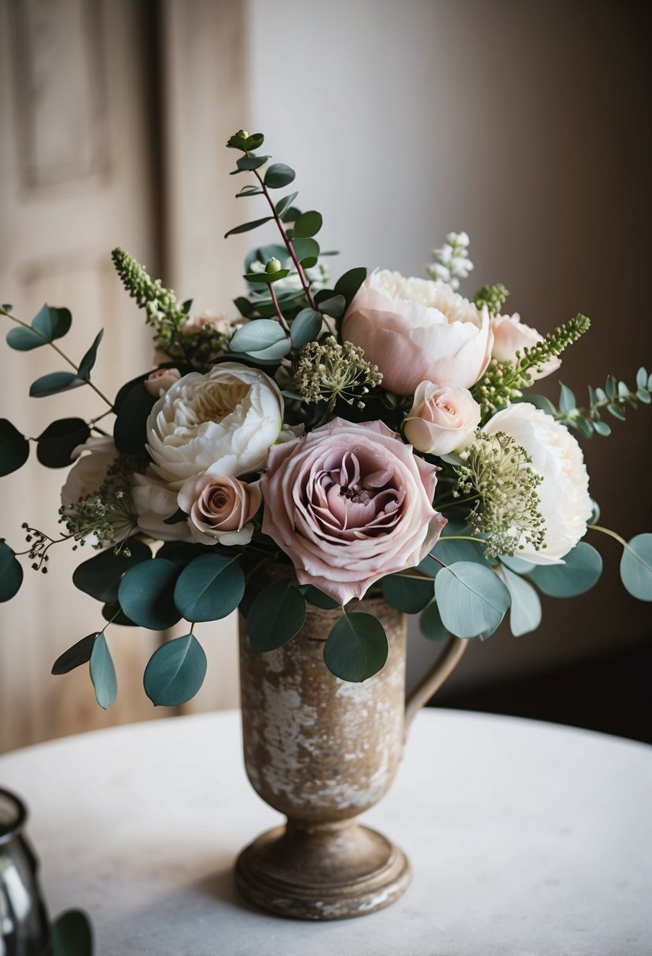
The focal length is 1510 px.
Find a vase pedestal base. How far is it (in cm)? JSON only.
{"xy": [322, 870], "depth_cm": 92.7}
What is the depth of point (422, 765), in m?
1.127
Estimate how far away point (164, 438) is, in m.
0.809
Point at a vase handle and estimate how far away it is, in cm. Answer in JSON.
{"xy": [435, 677], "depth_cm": 96.1}
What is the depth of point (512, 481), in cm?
80.8
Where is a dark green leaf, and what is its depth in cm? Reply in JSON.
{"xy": [108, 570], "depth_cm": 88.2}
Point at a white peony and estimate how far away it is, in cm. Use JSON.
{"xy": [554, 476], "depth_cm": 82.9}
